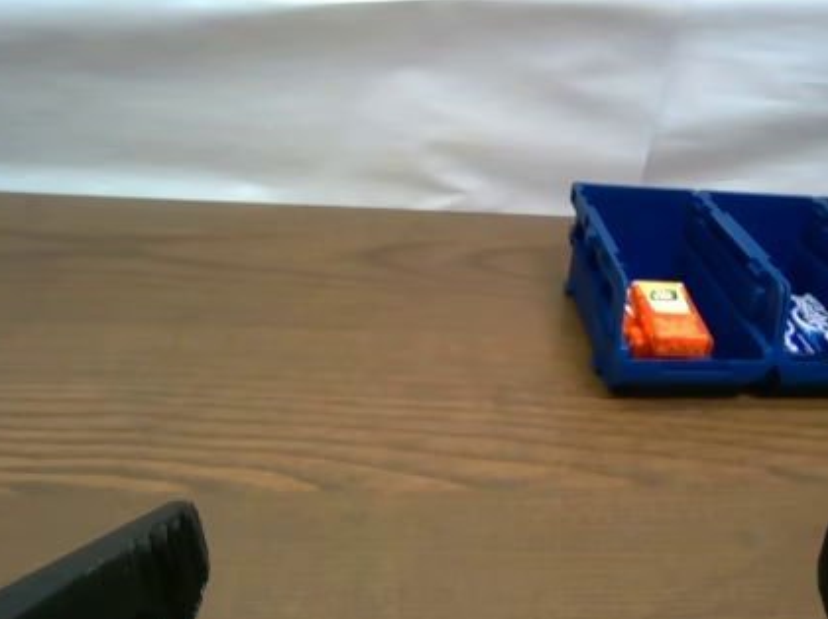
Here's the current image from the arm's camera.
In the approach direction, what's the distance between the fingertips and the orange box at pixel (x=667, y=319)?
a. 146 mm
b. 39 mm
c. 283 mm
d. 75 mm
c
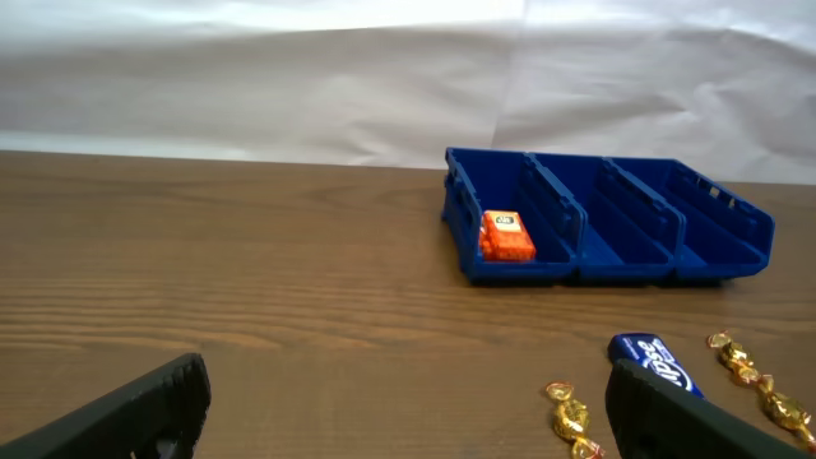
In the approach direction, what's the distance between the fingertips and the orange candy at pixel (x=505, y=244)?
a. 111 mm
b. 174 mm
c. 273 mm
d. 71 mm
c
